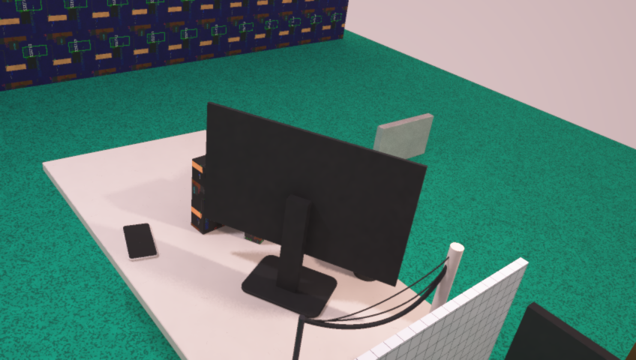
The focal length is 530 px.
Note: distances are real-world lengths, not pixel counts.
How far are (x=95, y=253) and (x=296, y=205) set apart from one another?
69.99 inches

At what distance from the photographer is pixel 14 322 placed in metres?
2.222

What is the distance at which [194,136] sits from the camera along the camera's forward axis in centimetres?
209.1

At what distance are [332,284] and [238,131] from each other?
1.585ft

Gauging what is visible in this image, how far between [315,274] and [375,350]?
1.854ft

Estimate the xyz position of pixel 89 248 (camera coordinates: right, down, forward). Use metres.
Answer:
(-1.146, 0.344, 2.682)

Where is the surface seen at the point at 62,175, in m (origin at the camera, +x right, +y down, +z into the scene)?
(-0.826, -0.013, 1.729)

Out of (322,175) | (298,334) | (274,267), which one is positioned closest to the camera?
(298,334)

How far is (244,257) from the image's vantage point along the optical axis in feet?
4.894

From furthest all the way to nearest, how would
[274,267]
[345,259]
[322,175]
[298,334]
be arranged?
1. [274,267]
2. [345,259]
3. [322,175]
4. [298,334]

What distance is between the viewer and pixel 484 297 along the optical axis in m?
1.098

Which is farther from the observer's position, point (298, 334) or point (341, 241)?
point (341, 241)

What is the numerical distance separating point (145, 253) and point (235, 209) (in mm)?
289

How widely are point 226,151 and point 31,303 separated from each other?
5.143 feet

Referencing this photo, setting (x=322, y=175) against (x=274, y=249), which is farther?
(x=274, y=249)

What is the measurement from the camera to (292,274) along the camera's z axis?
1352 mm

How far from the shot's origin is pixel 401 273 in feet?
9.314

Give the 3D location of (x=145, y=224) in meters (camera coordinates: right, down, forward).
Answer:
(-0.501, 0.129, 1.549)

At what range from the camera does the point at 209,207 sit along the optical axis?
55.14 inches

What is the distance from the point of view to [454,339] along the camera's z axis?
1.097 meters

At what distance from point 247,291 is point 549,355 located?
147.6 centimetres

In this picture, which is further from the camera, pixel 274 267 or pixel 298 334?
pixel 274 267

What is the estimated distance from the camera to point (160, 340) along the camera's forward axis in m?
2.237
